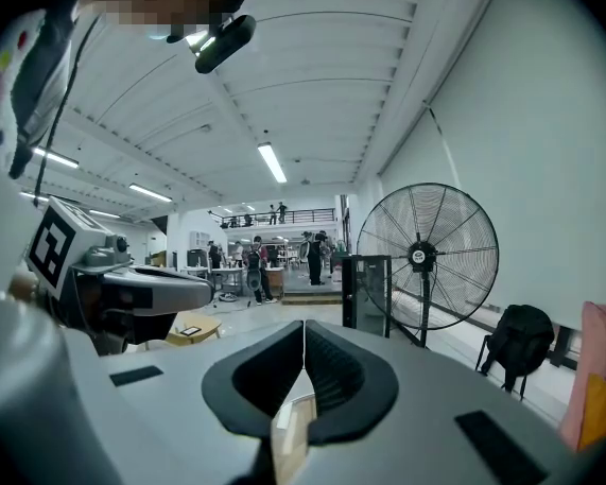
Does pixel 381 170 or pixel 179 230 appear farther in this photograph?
pixel 179 230

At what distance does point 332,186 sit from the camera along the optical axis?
407.4 cm

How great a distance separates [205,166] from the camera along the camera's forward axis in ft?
9.348

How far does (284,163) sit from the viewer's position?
3.114m

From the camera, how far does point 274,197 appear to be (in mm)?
4203

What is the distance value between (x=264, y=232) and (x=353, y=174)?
3008 millimetres

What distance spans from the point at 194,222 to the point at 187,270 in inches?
63.48

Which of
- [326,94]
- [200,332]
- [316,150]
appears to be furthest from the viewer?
[316,150]

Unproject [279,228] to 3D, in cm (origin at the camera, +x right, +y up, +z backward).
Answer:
(-70.7, 41.9, -484.6)

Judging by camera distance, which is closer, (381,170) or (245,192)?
(381,170)

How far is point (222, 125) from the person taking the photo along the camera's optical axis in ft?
6.191

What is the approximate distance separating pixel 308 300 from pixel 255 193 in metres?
3.092

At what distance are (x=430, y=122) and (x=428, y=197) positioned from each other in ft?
4.510

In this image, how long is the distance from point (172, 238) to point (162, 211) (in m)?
1.028

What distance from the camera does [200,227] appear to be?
4876mm

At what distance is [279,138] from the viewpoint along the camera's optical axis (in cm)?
234.4

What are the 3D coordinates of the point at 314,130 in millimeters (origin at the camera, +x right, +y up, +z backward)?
(173, 1724, -2185)

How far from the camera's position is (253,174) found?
3.429 metres

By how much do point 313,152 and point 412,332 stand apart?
3.225 m

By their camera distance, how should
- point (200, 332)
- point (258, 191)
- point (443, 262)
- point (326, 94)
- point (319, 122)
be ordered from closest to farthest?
1. point (443, 262)
2. point (200, 332)
3. point (326, 94)
4. point (319, 122)
5. point (258, 191)

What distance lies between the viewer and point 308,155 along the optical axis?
2.854m

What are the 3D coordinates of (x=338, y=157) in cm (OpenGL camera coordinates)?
(68.6, 168.1, -294.5)

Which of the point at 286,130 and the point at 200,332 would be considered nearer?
the point at 200,332
